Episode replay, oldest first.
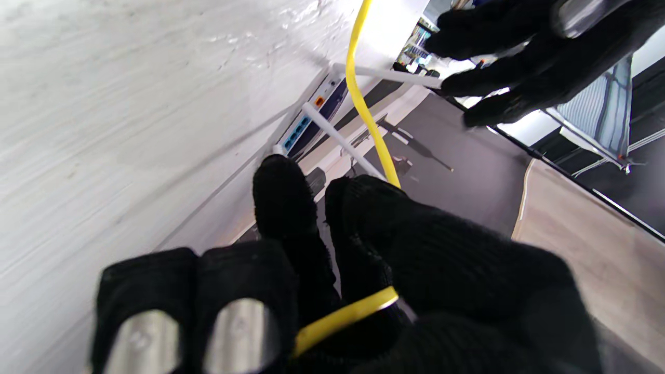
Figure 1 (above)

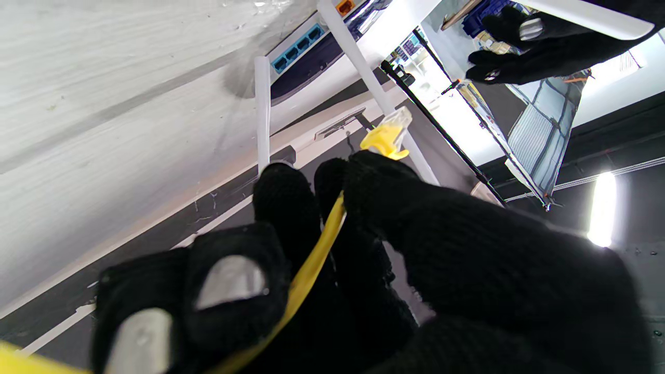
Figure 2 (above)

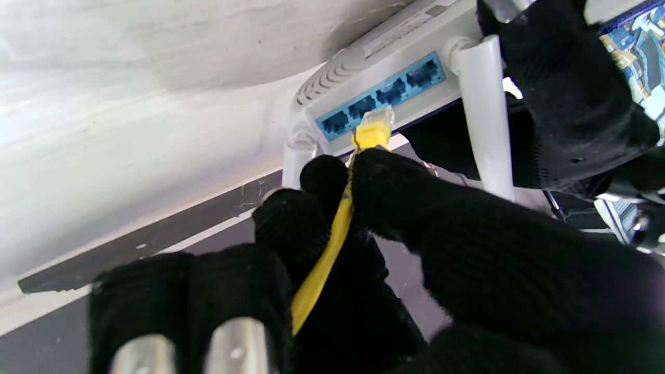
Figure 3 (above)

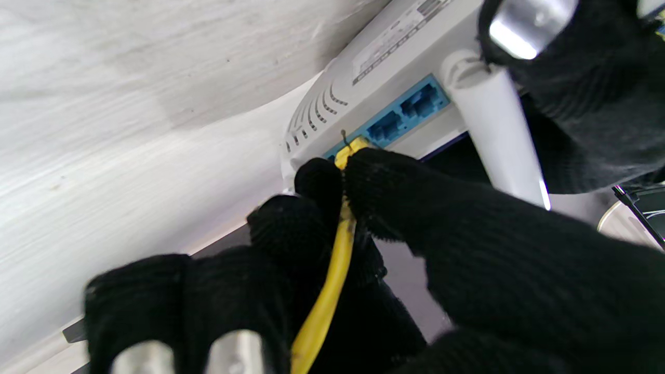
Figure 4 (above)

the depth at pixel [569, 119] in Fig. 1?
About 141.6 cm
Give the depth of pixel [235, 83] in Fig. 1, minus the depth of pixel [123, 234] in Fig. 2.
-19.1 cm
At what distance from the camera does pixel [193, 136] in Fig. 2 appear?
About 32.4 cm
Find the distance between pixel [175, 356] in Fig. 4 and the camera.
About 6.4 cm
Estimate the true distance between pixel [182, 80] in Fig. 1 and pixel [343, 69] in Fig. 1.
About 26.6 cm
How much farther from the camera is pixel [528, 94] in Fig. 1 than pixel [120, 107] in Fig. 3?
2.4 cm
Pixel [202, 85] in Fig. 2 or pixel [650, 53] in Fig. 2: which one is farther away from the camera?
Pixel [650, 53] in Fig. 2
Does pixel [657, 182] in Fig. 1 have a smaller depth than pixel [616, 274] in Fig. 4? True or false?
False
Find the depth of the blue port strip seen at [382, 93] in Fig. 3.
About 14.1 cm
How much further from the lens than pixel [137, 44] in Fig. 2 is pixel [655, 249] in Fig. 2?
About 255.0 cm
